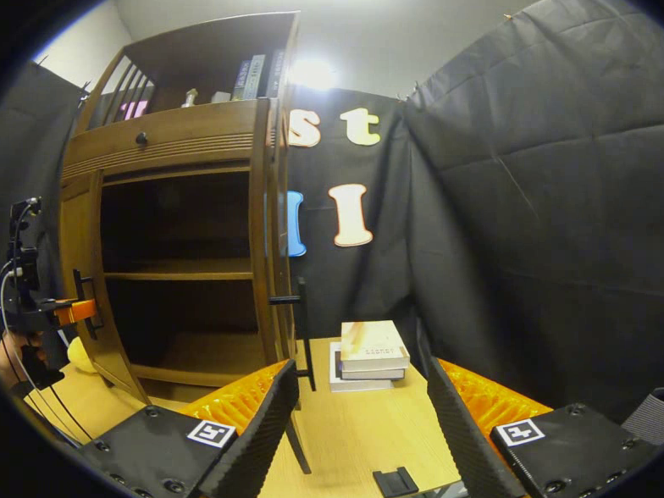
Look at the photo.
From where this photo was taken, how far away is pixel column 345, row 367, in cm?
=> Its depth is about 62.7 cm.
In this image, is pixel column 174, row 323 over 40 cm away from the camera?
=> yep
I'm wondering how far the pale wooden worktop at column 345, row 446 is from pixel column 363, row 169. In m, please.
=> It's about 1.241 m.
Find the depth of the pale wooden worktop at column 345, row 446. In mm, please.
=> Its depth is about 412 mm.
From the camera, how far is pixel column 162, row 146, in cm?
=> 43.3 cm or so.
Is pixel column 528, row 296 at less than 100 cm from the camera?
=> yep
